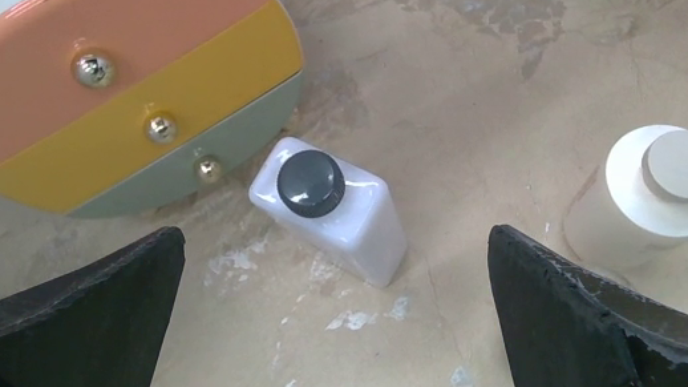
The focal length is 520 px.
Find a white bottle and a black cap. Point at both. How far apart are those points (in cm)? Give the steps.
White bottle: pixel (662, 190), depth ≈ 27.5 cm
Black cap: pixel (310, 181), depth ≈ 27.5 cm
Offset in the image plane ≈ 18.9 cm
Depth offset = 27.5 − 27.5 = 0.0 cm
Straight-line distance = √(offset in the image plane² + depth offset²) = √(18.9² + 0.0²) = 18.9 cm
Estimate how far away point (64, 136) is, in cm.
32.3
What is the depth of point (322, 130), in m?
0.488
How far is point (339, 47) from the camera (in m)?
0.521
